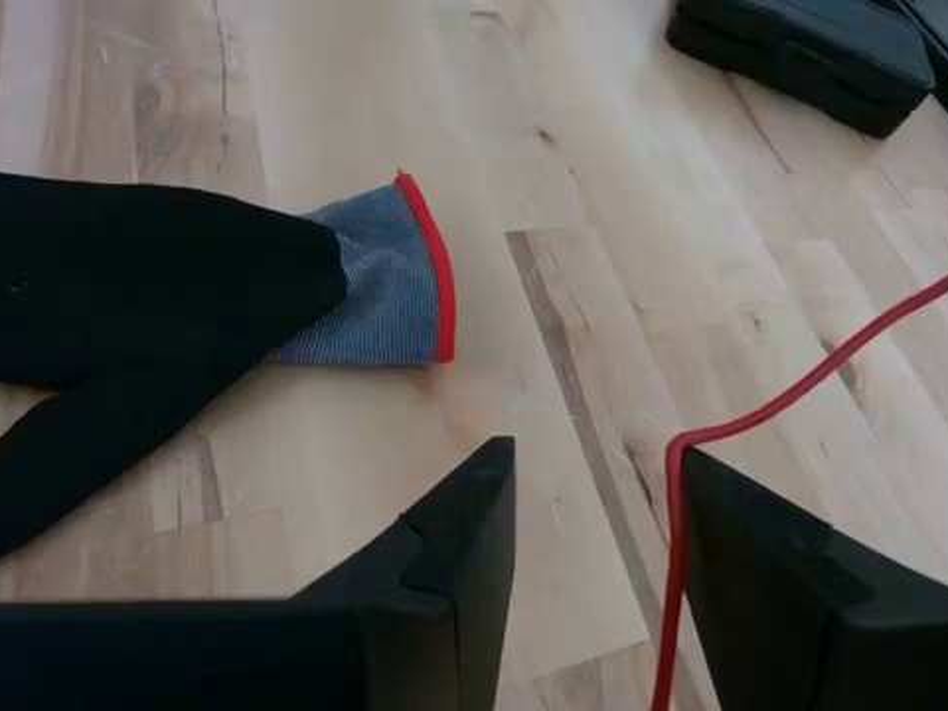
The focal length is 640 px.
### Is the black glove @ (62, 273) lost if only the right half of the frame is kept?
yes

### Going to the black glove @ (62, 273) and then back again, does the gripper move rightward first, in the camera's view?
no

